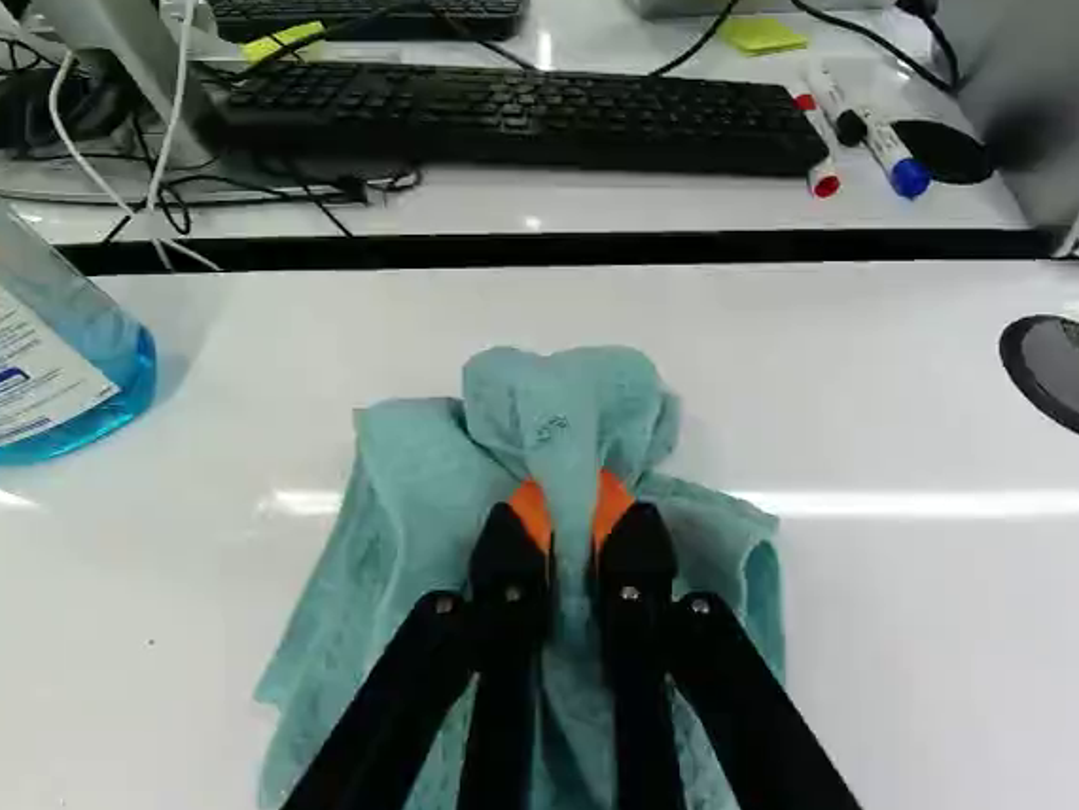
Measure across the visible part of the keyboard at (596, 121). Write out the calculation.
Actual span ≈ 42.3 cm
Edges: (222, 105), (814, 131)
Span in the image = √((814 − 222)² + (131 − 105)²) = 593 px
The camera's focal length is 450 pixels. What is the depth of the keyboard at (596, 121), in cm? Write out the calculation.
Depth = focal length × actual span ÷ span in the image = 450 × 42.3 ÷ 593 = 32.1 cm
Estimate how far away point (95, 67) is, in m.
0.26
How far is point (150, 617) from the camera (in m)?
0.18
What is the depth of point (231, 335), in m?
0.26
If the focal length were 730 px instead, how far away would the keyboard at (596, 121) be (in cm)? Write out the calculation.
Depth = focal length × actual span ÷ span in the image = 730 × 42.3 ÷ 593 = 52.1 cm
